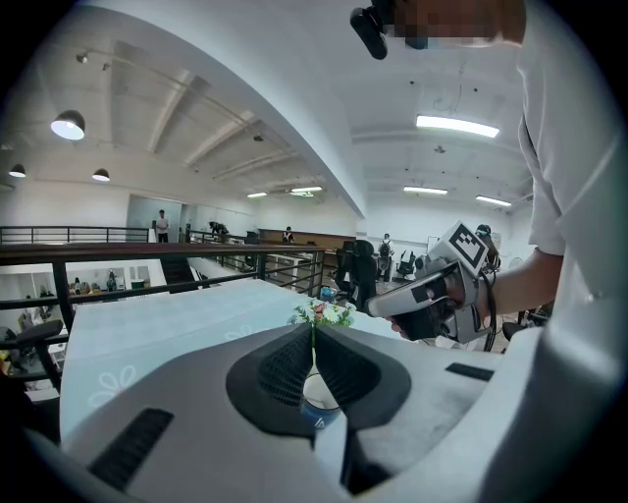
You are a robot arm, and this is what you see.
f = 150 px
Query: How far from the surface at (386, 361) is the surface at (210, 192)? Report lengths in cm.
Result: ~706.1 centimetres
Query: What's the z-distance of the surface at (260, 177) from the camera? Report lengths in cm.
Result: ~526.5 centimetres
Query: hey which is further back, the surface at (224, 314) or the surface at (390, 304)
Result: the surface at (224, 314)
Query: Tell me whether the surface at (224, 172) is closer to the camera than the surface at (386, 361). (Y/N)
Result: N
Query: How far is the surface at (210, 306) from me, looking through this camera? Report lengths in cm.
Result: ~55.1 centimetres
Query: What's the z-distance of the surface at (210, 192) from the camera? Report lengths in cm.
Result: ~509.8 centimetres
